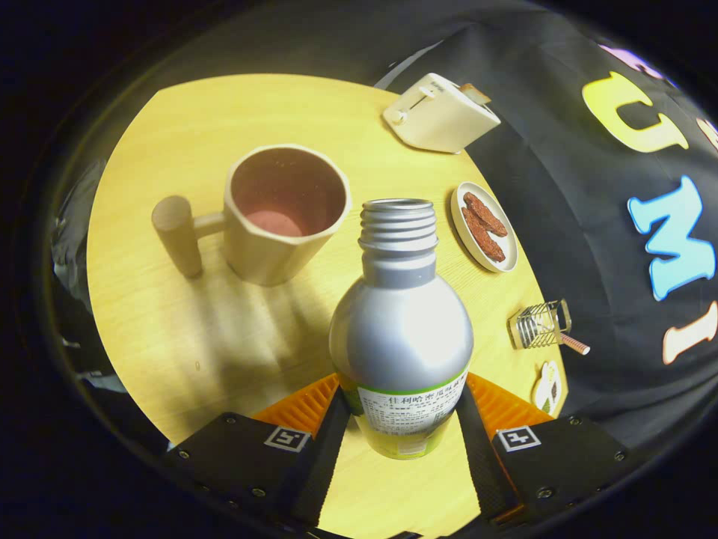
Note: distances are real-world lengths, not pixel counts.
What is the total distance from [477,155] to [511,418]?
0.791 m

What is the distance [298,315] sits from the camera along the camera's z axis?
0.715 ft

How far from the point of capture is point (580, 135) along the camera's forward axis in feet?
1.136

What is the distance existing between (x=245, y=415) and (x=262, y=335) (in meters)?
0.086

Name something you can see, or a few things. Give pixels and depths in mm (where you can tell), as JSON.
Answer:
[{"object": "bottle", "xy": [401, 337], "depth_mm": 79}, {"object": "small plate", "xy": [484, 226], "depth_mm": 413}, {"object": "cup", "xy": [286, 213], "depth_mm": 233}, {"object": "toaster", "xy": [441, 114], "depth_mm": 329}, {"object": "little wire rack", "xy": [539, 325]}, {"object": "tabletop", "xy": [165, 329]}]

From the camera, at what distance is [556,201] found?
48.2 centimetres

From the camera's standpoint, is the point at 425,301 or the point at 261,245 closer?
the point at 425,301

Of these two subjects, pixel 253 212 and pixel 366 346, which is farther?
pixel 253 212

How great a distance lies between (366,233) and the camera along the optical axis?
0.085 metres

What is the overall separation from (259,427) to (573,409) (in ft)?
3.467

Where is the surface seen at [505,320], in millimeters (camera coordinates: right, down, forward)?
(251, 100, 360)

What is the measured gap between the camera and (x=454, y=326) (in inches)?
3.31

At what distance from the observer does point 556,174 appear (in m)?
0.456

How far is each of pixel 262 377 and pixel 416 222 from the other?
19.2 centimetres

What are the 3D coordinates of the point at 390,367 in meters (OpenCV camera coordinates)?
(0.010, 0.039, 0.079)

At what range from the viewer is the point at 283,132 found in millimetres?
307

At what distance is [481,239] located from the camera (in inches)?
14.50

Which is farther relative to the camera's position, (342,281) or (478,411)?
(342,281)
